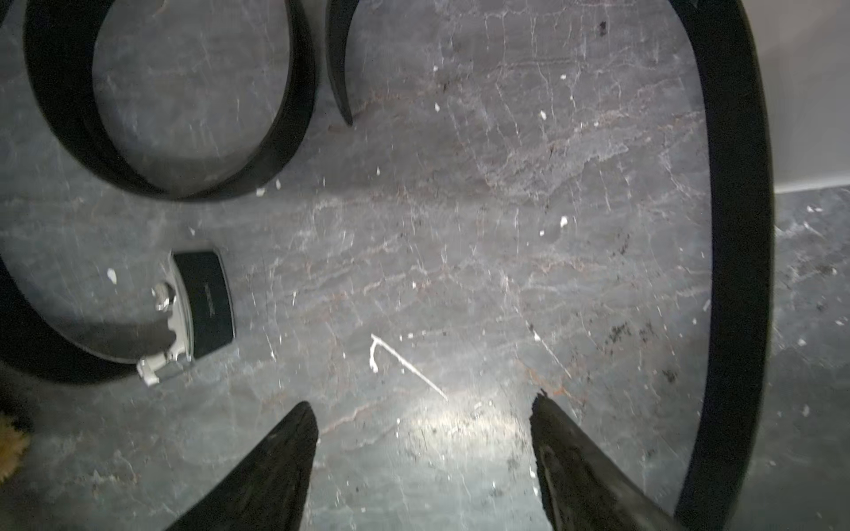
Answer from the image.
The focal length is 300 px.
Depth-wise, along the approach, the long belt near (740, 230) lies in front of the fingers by 113 millimetres.
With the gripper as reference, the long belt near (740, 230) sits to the right.
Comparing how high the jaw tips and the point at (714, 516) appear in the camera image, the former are higher.
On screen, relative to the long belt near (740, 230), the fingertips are lower.
